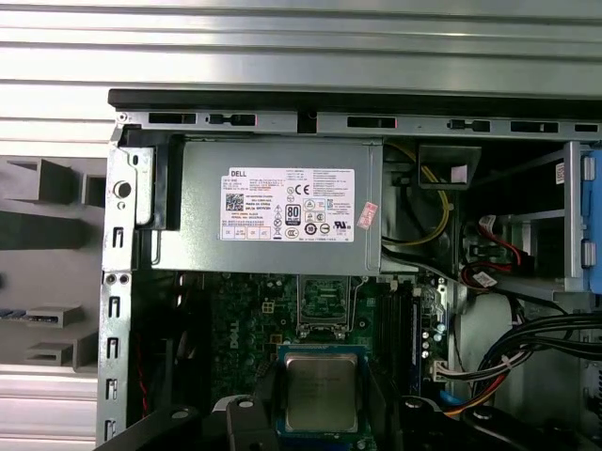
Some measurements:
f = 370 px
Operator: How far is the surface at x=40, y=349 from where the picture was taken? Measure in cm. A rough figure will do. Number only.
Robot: 35
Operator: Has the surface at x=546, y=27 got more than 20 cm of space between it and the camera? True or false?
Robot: True
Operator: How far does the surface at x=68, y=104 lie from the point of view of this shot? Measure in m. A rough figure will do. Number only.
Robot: 0.38
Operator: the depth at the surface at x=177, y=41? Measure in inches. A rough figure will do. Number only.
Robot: 15
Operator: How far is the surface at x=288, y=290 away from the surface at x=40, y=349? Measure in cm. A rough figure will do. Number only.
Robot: 24
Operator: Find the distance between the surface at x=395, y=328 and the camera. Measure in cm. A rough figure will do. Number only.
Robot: 35
